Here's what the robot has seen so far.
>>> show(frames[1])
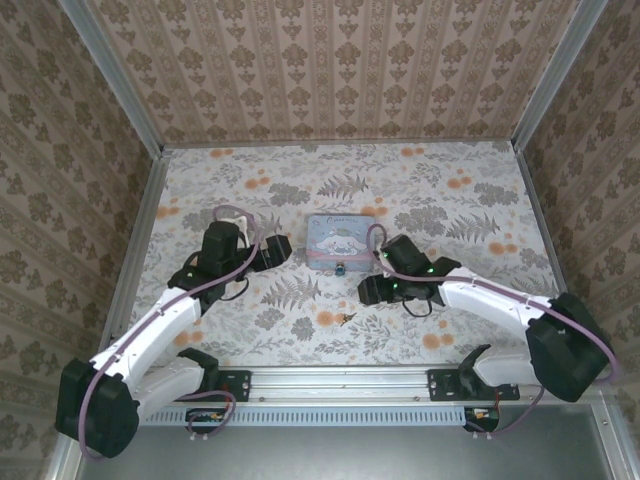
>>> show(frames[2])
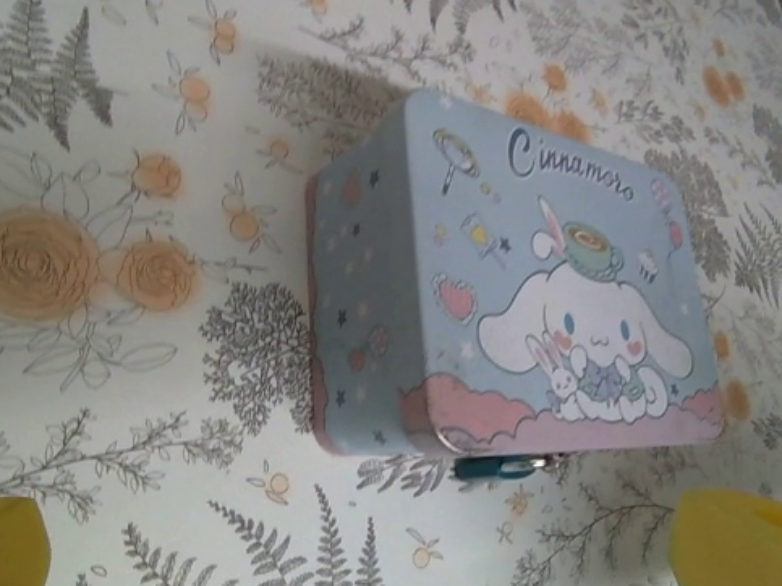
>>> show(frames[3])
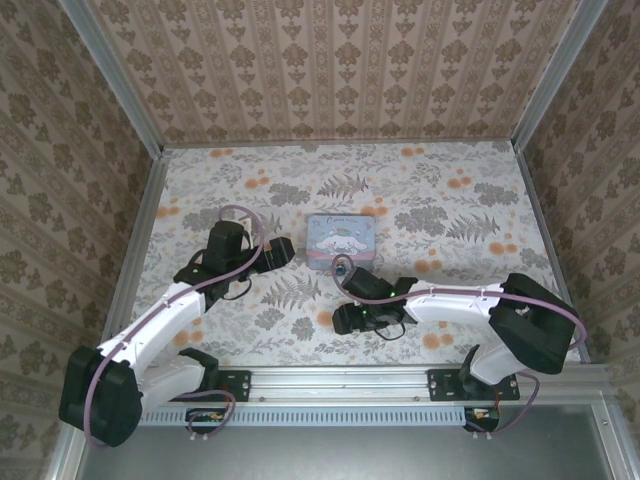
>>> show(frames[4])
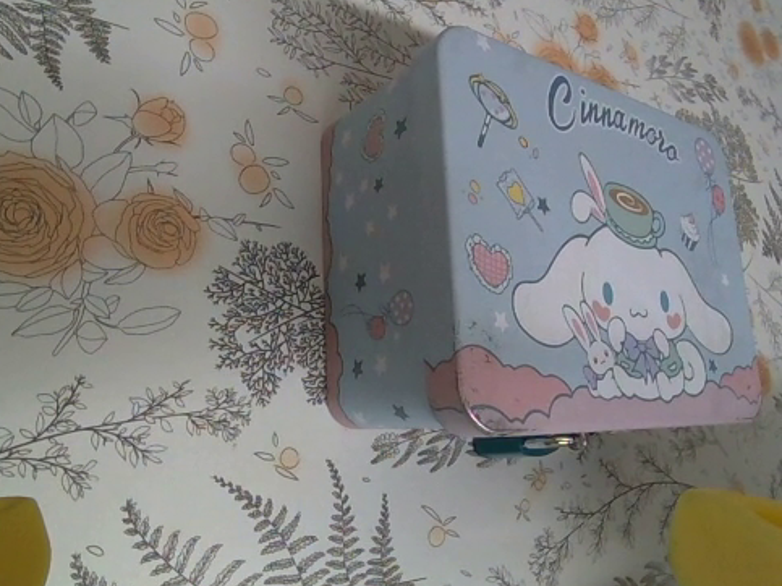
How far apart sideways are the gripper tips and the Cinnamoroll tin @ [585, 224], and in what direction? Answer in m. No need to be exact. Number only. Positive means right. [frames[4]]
+0.08

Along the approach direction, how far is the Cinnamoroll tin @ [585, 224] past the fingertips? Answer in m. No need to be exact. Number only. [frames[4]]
0.14

